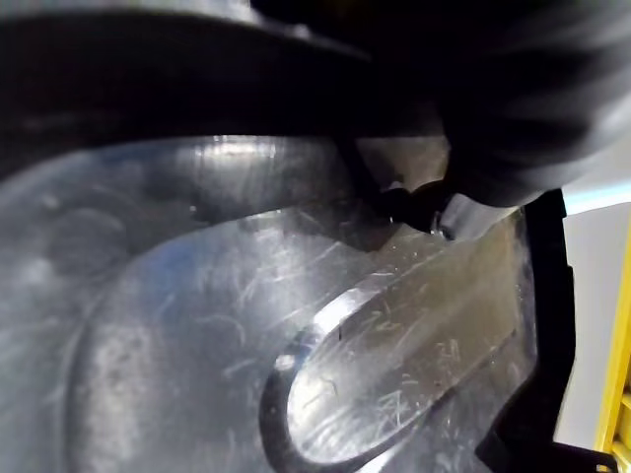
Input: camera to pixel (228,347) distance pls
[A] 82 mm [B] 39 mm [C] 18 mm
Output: [A] 82 mm
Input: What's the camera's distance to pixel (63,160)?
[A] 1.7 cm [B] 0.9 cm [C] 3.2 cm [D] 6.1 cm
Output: [D] 6.1 cm
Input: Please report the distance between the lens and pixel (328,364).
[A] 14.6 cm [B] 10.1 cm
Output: [B] 10.1 cm
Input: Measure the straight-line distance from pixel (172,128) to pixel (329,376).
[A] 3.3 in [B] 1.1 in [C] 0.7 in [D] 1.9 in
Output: [A] 3.3 in
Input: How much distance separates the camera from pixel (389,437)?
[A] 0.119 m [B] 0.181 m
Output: [A] 0.119 m
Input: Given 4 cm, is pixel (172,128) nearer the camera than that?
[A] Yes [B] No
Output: [B] No
